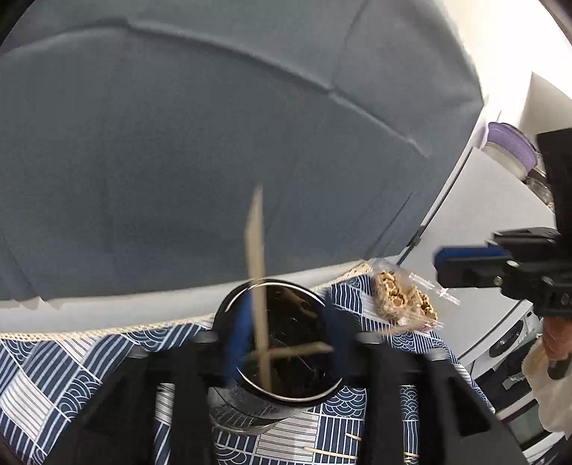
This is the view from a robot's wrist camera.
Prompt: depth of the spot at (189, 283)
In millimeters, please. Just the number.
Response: 284

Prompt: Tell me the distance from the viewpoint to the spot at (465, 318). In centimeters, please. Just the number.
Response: 56.5

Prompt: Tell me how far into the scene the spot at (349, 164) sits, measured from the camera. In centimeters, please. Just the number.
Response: 28.7

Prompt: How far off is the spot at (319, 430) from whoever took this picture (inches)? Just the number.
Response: 7.9

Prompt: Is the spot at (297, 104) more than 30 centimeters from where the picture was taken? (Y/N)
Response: N

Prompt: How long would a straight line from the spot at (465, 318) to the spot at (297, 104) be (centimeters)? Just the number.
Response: 81.8

